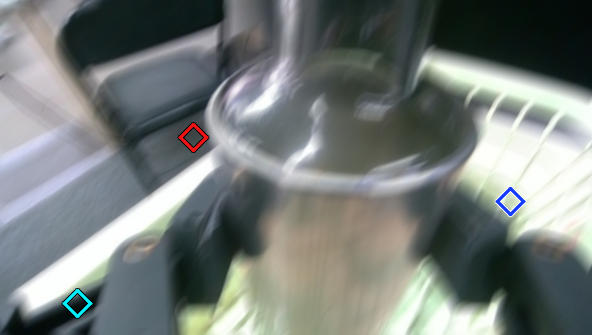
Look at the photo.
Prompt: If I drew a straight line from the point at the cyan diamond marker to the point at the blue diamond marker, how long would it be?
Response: approx. 359 millimetres

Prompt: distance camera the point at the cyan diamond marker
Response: approx. 63 millimetres

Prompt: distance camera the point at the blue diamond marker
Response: approx. 306 millimetres

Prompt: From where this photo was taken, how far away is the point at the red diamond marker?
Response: approx. 1535 millimetres

